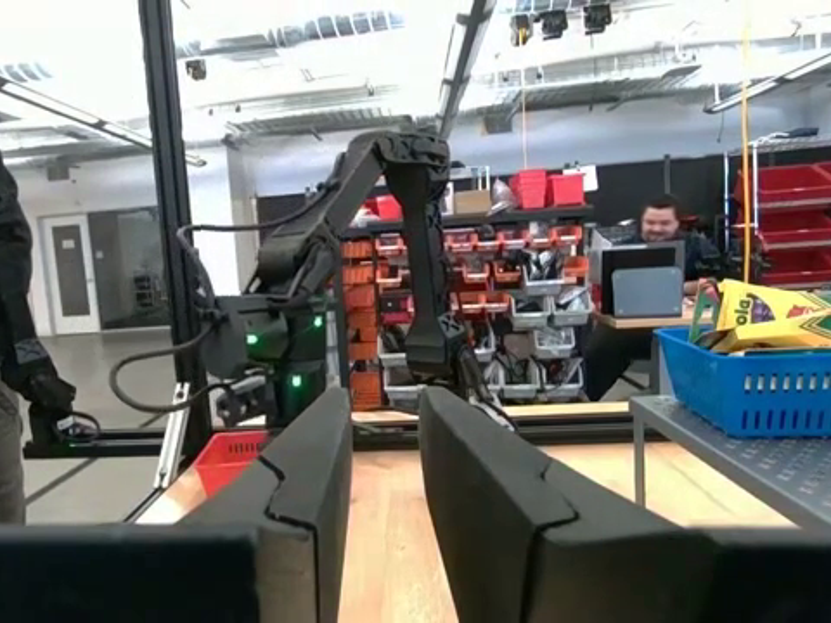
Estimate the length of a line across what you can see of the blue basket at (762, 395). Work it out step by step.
Actual size ≈ 5.2 cm
Opposite edges: (761, 436), (771, 355)
Size in the image = sqrt((771 - 761)^2 + (436 - 355)^2) = 82 px
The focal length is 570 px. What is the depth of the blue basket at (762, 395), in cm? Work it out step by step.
Distance = focal length * actual size / size in the image = 570 * 5.2 / 82 = 36.1 cm
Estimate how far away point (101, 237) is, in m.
4.710
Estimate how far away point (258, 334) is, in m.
0.516
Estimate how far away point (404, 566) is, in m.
0.487
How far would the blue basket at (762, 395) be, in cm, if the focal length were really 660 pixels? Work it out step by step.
Distance = focal length * actual size / size in the image = 660 * 5.2 / 82 = 41.9 cm
